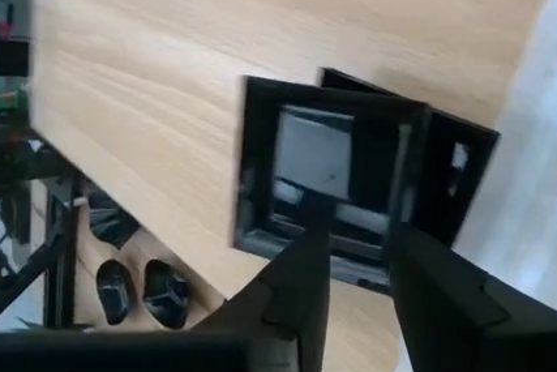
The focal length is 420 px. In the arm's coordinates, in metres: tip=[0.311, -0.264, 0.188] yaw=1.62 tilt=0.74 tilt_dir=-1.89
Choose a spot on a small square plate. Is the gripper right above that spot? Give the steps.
Small square plate: at (329, 180)
Going straight down, the gripper lands at: (429, 211)
Offset right in the image ≈ -0.020 m
Offset up in the image ≈ 0.011 m
Image right, in the arm's axes = (cos(yaw), sin(yaw)) = (cos(1.62), sin(1.62)) = (-0.049, 0.999)
Image up, in the arm's axes = (-sin(yaw), cos(yaw)) = (-0.999, -0.049)
Move = offset right · image right + offset up · image up = -0.020 · (-0.049, 0.999) + 0.011 · (-0.999, -0.049) = (-0.010, -0.021) m
New position = tip + move = (0.311, -0.264) + (-0.010, -0.021) = (0.301, -0.285) m
Distance to move = √((-0.010)² + (-0.021)²) = 0.023 m
Lined up (within 0.02 m)? 0.023 ≥ 0.02, so no
